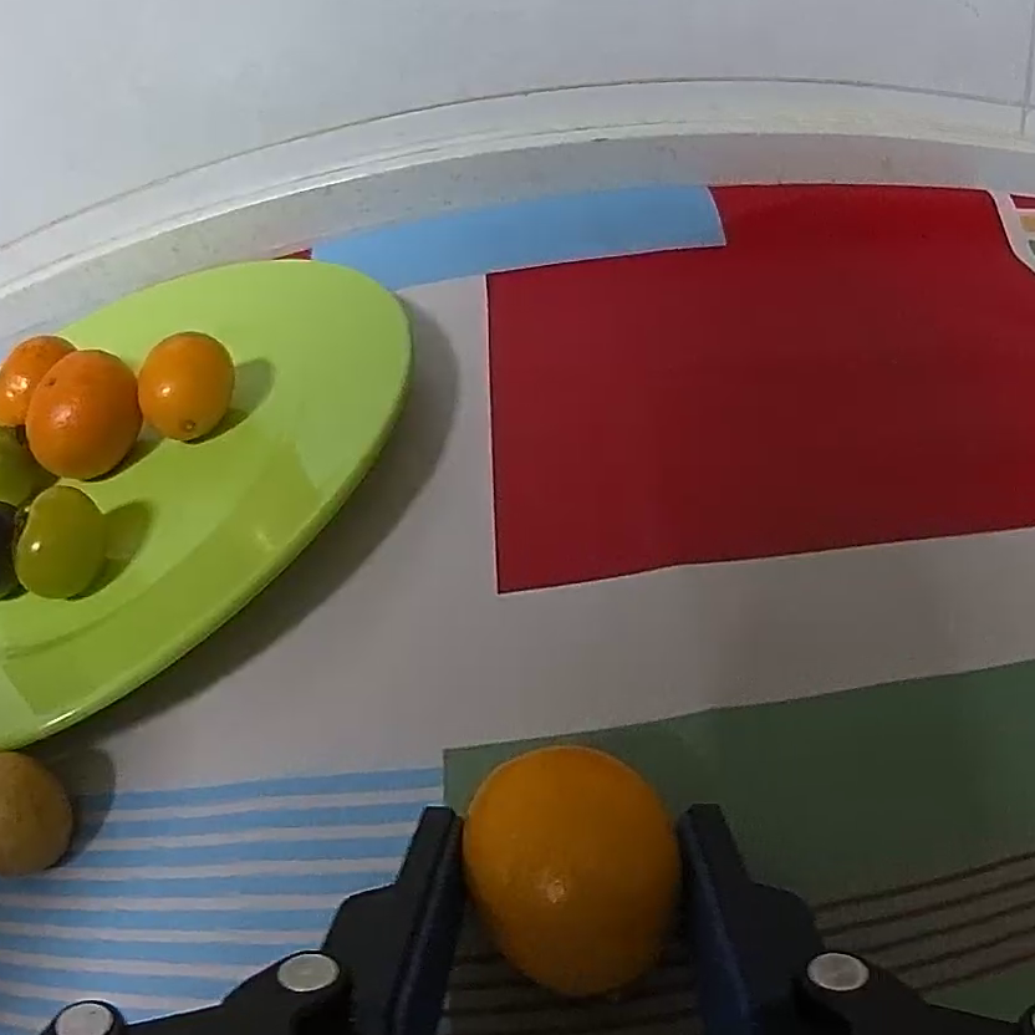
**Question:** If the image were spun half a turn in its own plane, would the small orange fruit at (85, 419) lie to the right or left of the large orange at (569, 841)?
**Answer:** right

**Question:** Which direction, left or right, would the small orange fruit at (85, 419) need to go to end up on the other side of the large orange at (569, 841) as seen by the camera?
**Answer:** right

